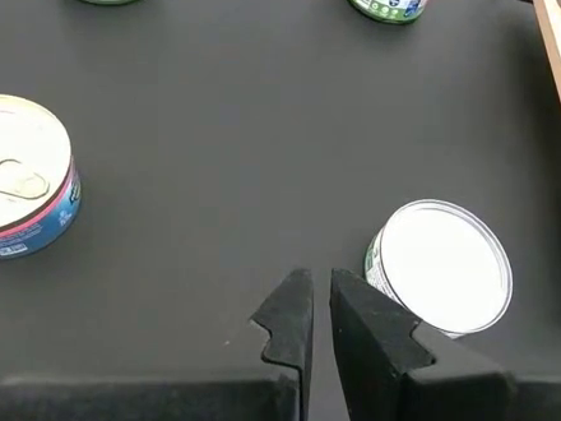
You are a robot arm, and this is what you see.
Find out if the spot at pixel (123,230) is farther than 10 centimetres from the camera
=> Yes
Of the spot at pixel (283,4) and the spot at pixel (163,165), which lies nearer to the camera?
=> The spot at pixel (163,165)
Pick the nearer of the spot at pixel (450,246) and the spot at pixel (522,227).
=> The spot at pixel (450,246)
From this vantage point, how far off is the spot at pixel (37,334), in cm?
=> 21.7 centimetres
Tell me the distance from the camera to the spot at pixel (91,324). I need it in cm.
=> 22.4 centimetres
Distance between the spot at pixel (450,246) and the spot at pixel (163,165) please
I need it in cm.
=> 19.3 centimetres
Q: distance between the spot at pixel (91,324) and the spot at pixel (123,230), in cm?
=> 5.8 centimetres
